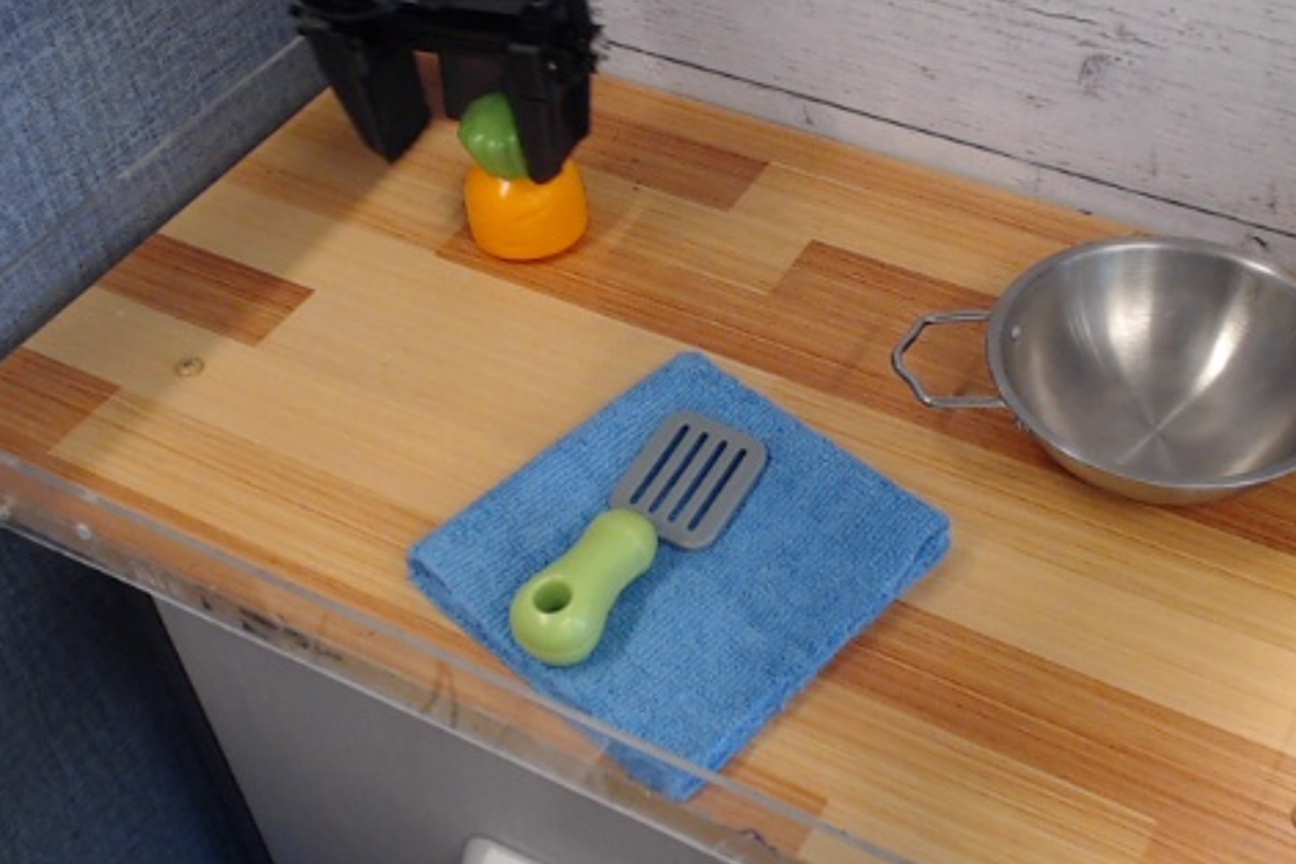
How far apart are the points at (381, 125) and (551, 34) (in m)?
0.076
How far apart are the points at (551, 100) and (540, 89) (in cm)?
0.5
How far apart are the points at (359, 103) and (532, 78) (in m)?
0.067
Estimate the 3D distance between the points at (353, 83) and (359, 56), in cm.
0.8
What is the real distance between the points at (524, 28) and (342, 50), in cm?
6.0
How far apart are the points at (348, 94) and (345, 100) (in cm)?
0.3
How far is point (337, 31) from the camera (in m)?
0.484
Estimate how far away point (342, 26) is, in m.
0.486
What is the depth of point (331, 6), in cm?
48.7
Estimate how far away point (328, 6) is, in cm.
48.7
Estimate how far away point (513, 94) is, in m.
0.475
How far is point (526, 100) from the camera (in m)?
0.475
